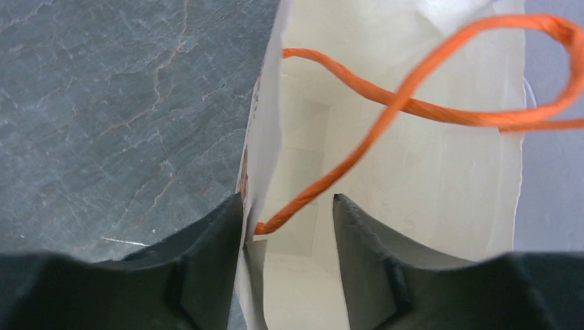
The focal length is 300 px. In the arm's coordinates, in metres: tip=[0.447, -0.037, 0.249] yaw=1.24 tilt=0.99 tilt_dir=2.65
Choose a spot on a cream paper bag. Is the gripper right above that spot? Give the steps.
Cream paper bag: pixel (313, 115)
Where the gripper would land: (244, 193)
Gap right in the picture: about 0.090 m
Gap up in the picture: about 0.106 m
Picture right, in the arm's axes = (cos(yaw), sin(yaw)) = (cos(1.24), sin(1.24)) = (0.325, 0.946)
Picture up, in the arm's axes = (-sin(yaw), cos(yaw)) = (-0.946, 0.325)
Move = gap right * picture right + gap up * picture up = 0.090 * (0.325, 0.946) + 0.106 * (-0.946, 0.325) = (-0.071, 0.120) m
Target = tip + move = (0.447, -0.037) + (-0.071, 0.120) = (0.376, 0.083) m
Distance to move = sqrt((-0.071)^2 + 0.120^2) = 0.139 m
Lined up (within 0.02 m)? 0.139 >= 0.02, so no
